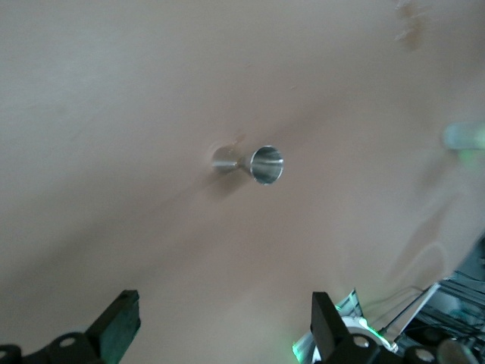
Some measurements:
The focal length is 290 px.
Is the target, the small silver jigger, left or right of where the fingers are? right
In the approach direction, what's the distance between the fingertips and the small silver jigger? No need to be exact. 0.24 metres
